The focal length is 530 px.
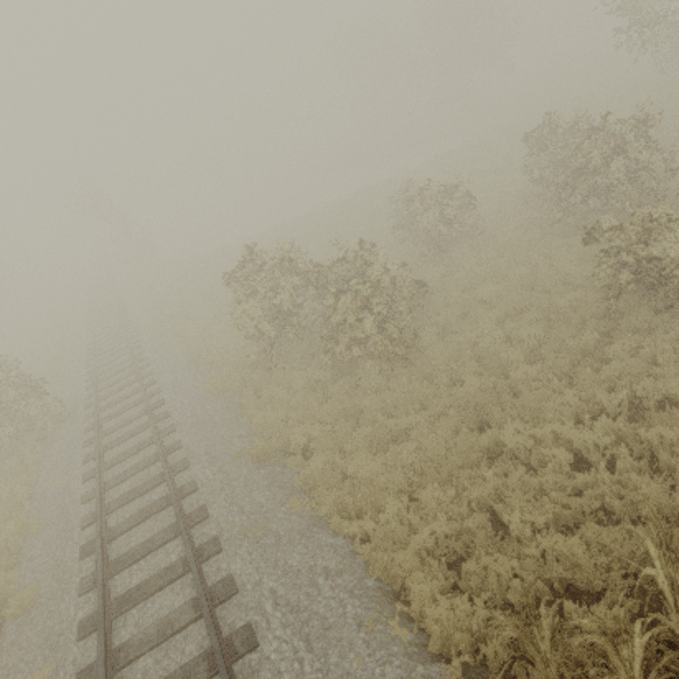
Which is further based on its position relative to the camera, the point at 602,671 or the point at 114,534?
the point at 114,534

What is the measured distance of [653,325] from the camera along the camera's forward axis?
10538 millimetres

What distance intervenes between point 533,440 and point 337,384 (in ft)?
17.3

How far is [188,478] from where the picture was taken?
10809mm

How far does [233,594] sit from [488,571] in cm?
356

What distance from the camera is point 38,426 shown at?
54.1ft

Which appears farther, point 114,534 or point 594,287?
point 594,287

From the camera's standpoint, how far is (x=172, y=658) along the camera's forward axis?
6947 mm

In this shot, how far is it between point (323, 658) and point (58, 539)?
726cm

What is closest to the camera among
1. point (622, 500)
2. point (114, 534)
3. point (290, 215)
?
point (622, 500)

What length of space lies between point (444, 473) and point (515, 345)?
437 cm

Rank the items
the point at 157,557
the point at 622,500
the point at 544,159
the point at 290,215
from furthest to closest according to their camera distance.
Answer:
the point at 290,215 → the point at 544,159 → the point at 157,557 → the point at 622,500

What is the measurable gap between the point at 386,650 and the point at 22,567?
27.1ft

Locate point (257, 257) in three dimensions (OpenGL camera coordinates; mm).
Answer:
(-2349, 2328, -14816)

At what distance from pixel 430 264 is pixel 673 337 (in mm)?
8875

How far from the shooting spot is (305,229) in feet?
103

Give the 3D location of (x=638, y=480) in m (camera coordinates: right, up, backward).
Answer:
(3.99, -1.89, -7.47)

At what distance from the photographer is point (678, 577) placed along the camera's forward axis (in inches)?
211

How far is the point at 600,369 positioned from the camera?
32.7 ft

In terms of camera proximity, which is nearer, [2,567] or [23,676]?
[23,676]

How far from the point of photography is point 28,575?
10.0m
